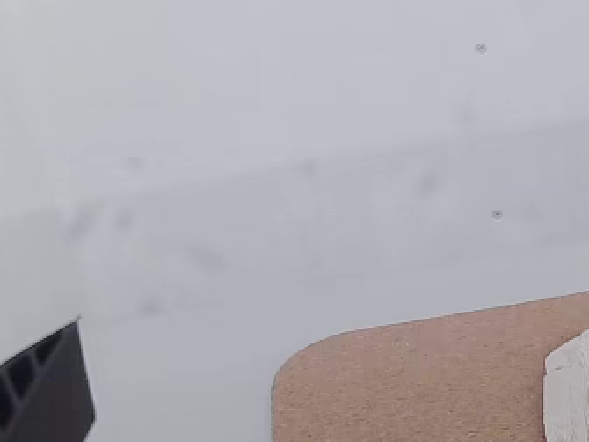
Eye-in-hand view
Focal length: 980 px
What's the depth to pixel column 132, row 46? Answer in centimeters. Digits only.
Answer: 72.9
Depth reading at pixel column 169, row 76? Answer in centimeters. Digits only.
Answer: 74.2
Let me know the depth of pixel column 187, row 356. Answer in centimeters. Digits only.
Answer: 47.1
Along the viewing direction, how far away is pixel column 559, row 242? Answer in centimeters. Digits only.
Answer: 81.2
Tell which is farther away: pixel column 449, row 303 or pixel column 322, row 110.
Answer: pixel column 322, row 110
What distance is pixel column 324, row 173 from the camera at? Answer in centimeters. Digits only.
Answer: 78.4
